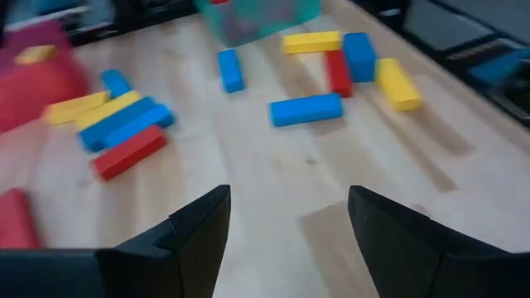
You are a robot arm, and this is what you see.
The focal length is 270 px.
Which word wrongly describes where the blue block located at (302,110) is relative to the red block located at (141,146), right or left?
Left.
If this photo were rotated 180 degrees, would the yellow block located at (406,99) end up to the right or left of the blue block located at (302,110)?
Left.
If a hook dragged the red block located at (141,146) horizontally until it lined up with the picture's centre, would it move left or right?
Right.
If the photo were rotated 90 degrees clockwise, which would be further left: the red block located at (141,146) or the yellow block located at (406,99)?
The red block.
